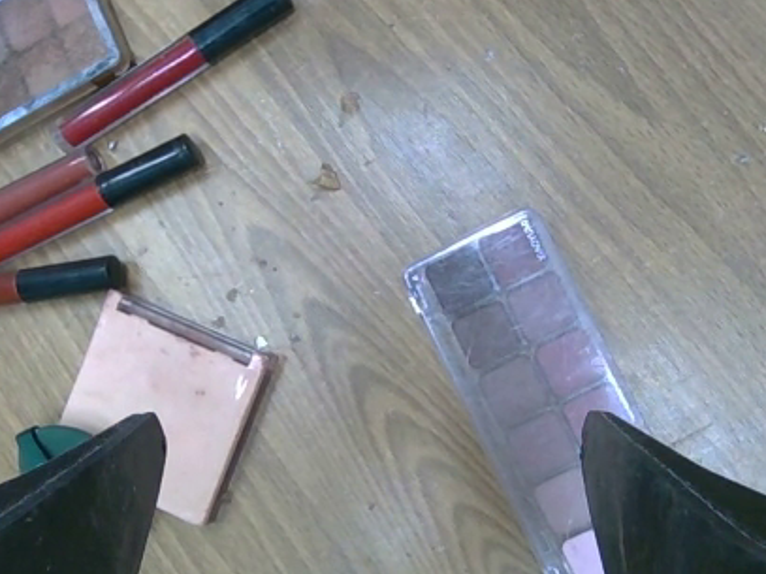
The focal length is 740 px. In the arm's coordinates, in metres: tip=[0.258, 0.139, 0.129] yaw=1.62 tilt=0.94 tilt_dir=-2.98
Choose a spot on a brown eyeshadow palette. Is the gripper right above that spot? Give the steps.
Brown eyeshadow palette: pixel (512, 328)
Where the gripper would land: (431, 407)
Gap right in the image ≈ 0.028 m
Gap up in the image ≈ 0.028 m
Image right, in the arm's axes = (cos(yaw), sin(yaw)) = (cos(1.62), sin(1.62)) = (-0.049, 0.999)
Image up, in the arm's axes = (-sin(yaw), cos(yaw)) = (-0.999, -0.049)
Move = gap right × image right + gap up × image up = 0.028 × (-0.049, 0.999) + 0.028 × (-0.999, -0.049) = (-0.029, 0.027) m
Target = tip + move = (0.258, 0.139) + (-0.029, 0.027) = (0.229, 0.166) m
Length of the move = √((-0.029)² + 0.027²) = 0.040 m
Lined up (within 0.02 m)? 0.040 ≥ 0.02, so no
